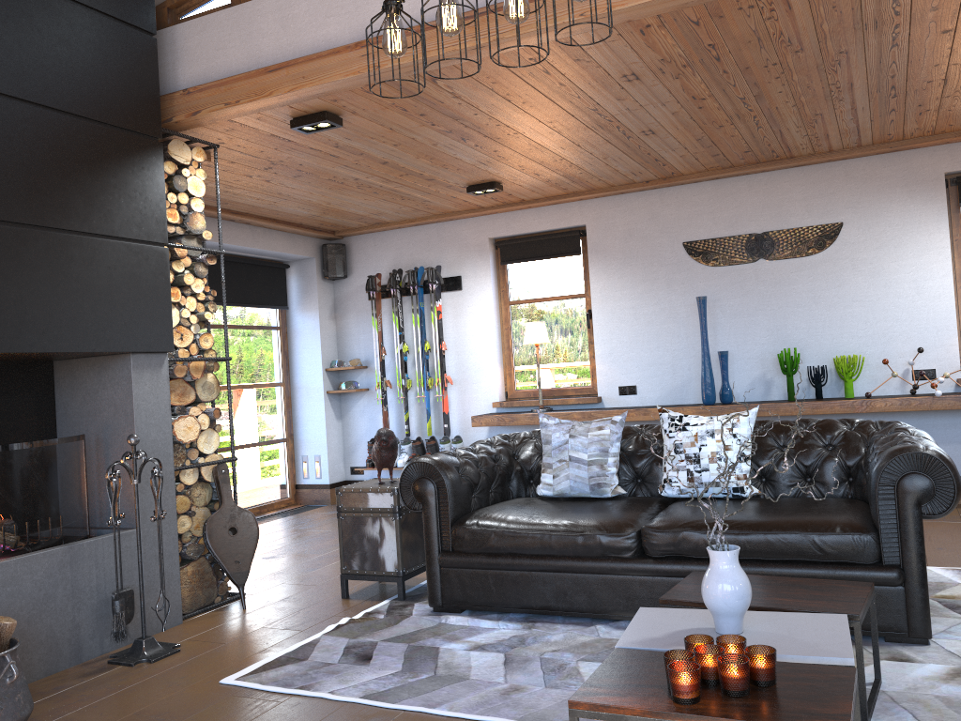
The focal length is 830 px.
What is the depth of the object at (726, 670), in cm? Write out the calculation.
Opposite edges: (665, 668), (775, 668)
Real size ≈ 28.0 cm
Size in pixels = 775 - 665 = 110 px
Depth = focal length × real size / size in pixels = 830 × 28.0 / 110 = 211.3 cm
